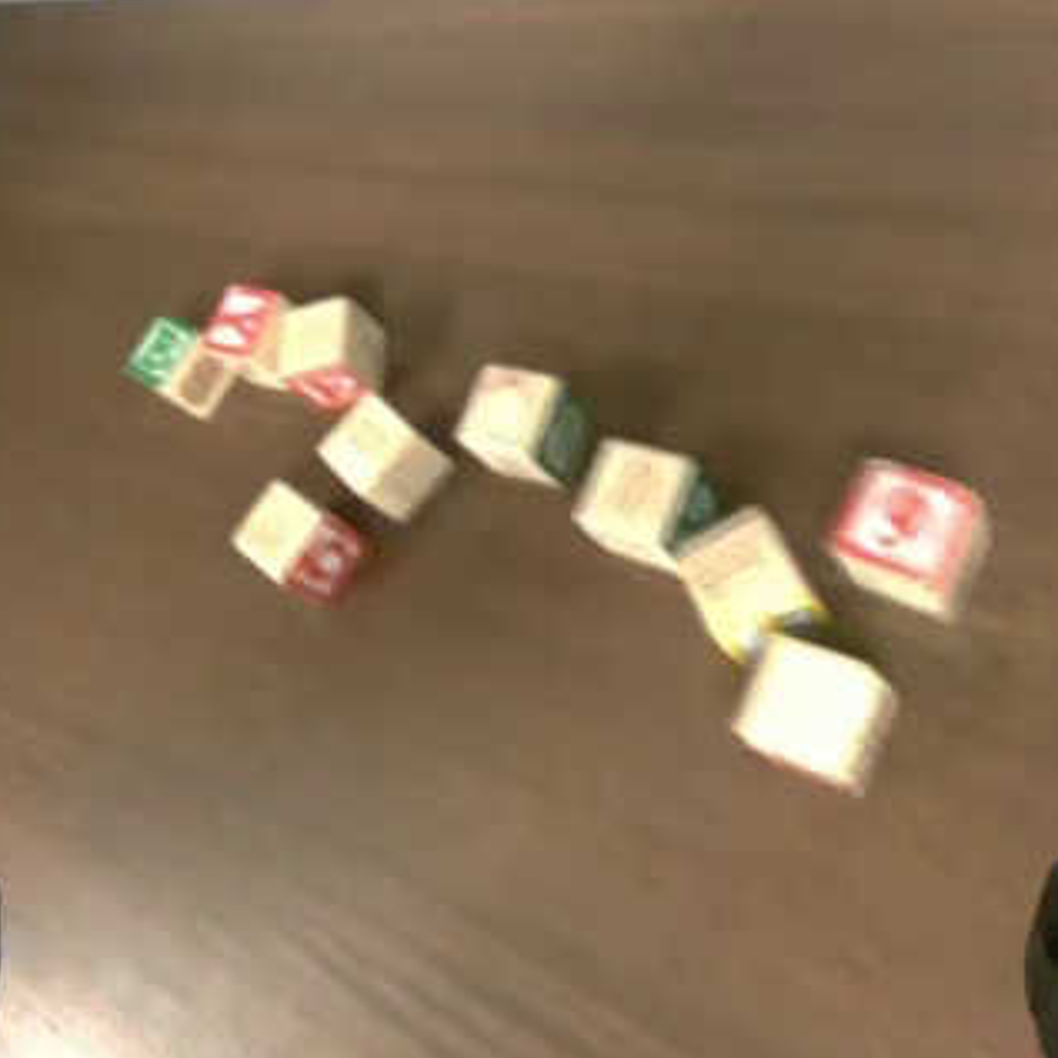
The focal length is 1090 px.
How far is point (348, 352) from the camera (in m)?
0.420
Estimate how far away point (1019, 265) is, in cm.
34.1
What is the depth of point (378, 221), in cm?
48.1
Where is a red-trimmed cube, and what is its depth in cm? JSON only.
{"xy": [906, 532], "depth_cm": 29.4}
